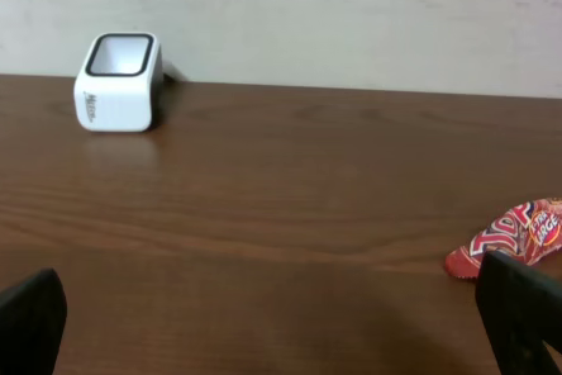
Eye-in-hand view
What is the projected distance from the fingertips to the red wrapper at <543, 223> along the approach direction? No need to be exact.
Roughly 8 inches.

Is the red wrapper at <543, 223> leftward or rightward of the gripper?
right

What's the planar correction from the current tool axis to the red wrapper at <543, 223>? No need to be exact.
Right by 9 inches; down by 5 inches.

